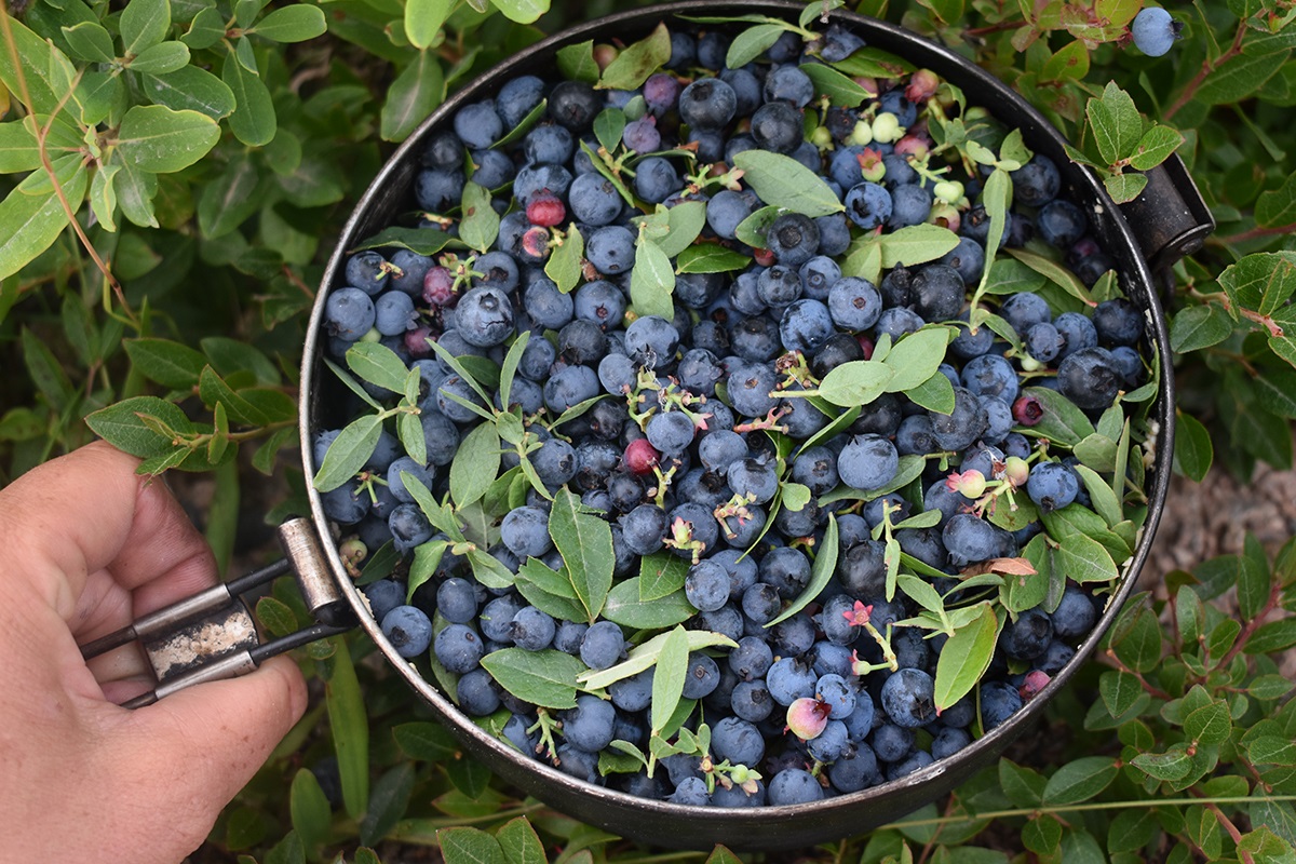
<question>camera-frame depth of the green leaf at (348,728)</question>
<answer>30.2 centimetres or so.</answer>
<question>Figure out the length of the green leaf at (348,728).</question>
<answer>Approximately 3.4 centimetres.</answer>
